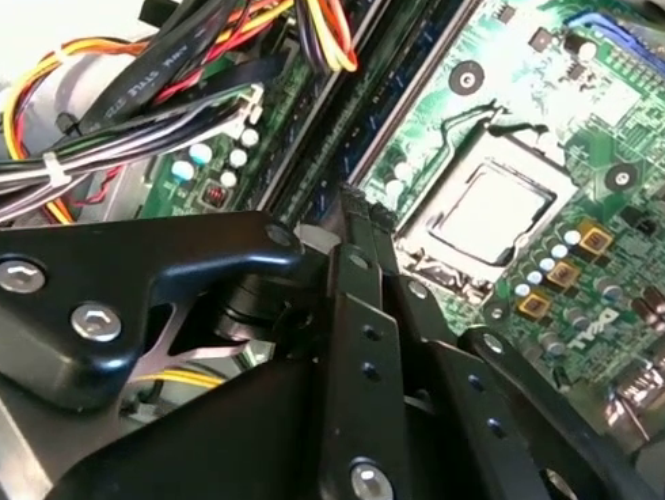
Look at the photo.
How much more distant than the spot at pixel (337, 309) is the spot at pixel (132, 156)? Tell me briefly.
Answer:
Around 1.5 in, I think.
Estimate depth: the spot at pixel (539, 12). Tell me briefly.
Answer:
It's roughly 6.9 in from the lens.
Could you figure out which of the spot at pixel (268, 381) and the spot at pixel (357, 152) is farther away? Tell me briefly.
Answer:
The spot at pixel (357, 152), by depth.
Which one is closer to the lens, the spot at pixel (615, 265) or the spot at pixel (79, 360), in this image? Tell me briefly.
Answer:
It's the spot at pixel (79, 360).
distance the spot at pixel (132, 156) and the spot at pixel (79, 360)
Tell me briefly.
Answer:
About 3.2 in.
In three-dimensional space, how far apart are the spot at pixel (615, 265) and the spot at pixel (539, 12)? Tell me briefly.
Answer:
That's roughly 4.4 in.
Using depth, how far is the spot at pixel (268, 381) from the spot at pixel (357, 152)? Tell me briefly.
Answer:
Best guess: 4.7 in.
